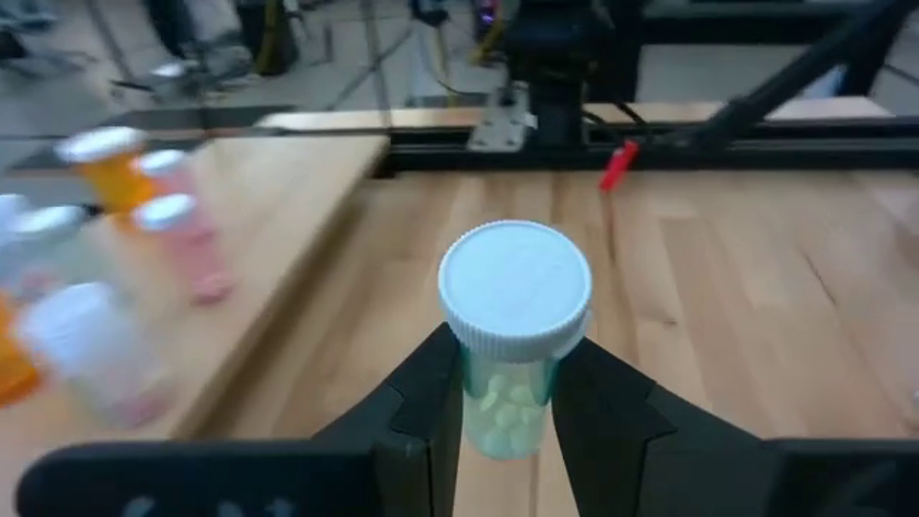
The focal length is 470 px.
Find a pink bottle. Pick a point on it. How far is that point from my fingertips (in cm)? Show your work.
Where the fingertips would meet: pixel (506, 344), depth ≈ 11.0 cm
Pink bottle: pixel (164, 216), depth ≈ 24.5 cm
Forward = object depth - fingertip depth = 24.5 - 11.0 = 13.5 cm
Right of the fingertips ≈ -16.9 cm
Down from the fingertips ≈ -4.4 cm
Straight-line distance = sqrt(forward^2 + right^2 + down^2) = sqrt(13.5^2 + (-16.9)^2 + (-4.4)^2) = 22.1 cm
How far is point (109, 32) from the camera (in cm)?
346.6
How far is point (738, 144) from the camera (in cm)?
43.0
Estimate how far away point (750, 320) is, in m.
0.288
